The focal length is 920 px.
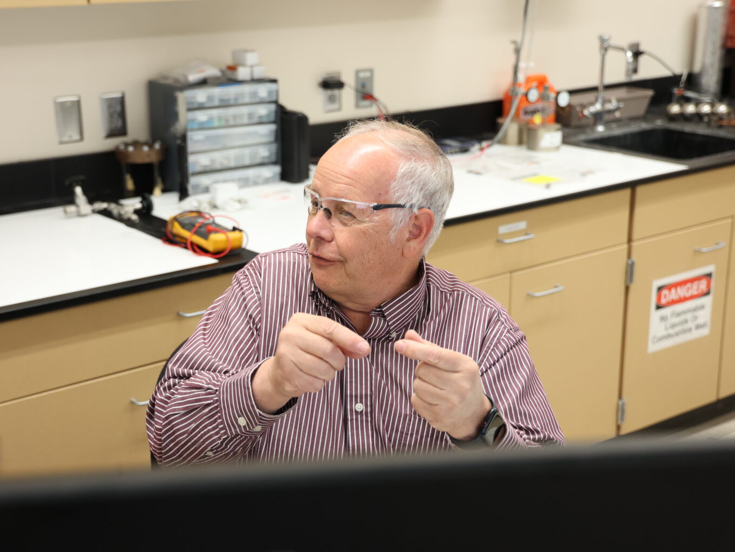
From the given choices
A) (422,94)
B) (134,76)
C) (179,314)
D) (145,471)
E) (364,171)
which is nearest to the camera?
(145,471)

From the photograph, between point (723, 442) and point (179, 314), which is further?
point (179, 314)

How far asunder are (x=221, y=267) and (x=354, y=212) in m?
0.68

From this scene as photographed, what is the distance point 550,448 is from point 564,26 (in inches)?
139

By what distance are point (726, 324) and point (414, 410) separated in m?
2.21

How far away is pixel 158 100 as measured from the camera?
2714 mm

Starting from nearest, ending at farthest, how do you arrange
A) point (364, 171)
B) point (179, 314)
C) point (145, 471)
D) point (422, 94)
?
point (145, 471), point (364, 171), point (179, 314), point (422, 94)

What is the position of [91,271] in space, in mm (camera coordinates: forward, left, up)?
(2073, 620, 9)

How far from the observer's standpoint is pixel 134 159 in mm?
2653

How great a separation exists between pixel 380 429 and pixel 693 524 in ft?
3.61

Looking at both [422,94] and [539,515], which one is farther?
[422,94]

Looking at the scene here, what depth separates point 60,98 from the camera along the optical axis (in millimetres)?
2598

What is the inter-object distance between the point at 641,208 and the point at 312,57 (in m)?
1.19

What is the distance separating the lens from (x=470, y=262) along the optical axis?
8.62 ft

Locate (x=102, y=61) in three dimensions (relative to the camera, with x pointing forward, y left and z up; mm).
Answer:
(2652, 763, 618)

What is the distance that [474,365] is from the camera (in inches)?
48.6

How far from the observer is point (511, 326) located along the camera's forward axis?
1.63 m

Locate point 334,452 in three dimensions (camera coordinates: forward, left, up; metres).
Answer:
(1.51, 0.05, -0.29)

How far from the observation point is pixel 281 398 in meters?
1.31

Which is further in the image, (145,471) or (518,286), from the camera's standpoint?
(518,286)

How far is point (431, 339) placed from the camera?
5.18ft

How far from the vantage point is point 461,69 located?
348cm

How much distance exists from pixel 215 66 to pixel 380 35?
0.66 m
